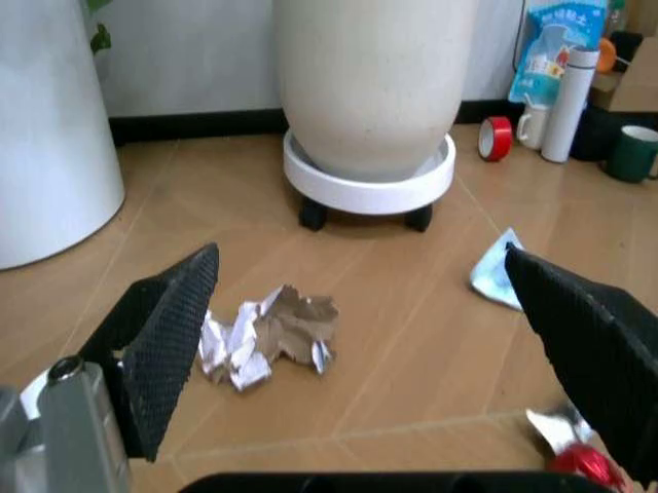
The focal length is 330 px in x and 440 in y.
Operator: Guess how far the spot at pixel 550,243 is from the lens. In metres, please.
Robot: about 0.694 meters
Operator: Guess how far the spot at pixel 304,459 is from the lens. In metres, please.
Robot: about 0.407 meters
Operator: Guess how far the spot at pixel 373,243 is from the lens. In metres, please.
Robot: about 0.697 meters
